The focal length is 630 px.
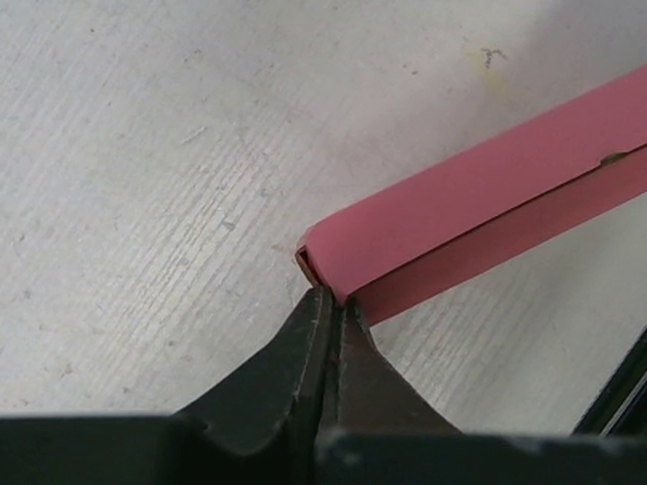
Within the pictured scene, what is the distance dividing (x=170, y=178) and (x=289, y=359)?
0.465ft

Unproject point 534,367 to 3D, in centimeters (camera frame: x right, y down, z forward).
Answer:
(7.7, 4.6, 22.7)

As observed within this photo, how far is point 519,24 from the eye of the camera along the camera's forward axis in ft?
0.729

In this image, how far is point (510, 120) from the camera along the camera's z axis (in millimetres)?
224

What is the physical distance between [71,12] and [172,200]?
76 mm

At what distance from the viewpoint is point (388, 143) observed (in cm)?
22.5

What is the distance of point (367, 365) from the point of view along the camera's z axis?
97 millimetres

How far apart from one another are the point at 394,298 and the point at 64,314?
0.133 metres

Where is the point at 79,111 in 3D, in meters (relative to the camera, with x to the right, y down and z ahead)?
(-0.086, -0.047, 0.226)

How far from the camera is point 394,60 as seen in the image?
224 millimetres

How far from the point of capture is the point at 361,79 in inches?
8.83

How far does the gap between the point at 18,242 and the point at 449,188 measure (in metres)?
0.158

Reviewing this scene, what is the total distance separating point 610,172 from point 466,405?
4.16 inches

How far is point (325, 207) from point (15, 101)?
11.6 cm

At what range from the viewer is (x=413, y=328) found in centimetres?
22.7

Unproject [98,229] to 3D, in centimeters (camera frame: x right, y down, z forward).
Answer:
(-8.0, -0.5, 22.8)

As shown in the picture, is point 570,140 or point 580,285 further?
point 580,285

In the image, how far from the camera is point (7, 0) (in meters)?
0.225

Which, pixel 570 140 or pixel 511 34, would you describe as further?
pixel 511 34

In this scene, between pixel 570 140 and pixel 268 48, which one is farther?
pixel 268 48

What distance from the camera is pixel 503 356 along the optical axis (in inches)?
8.95
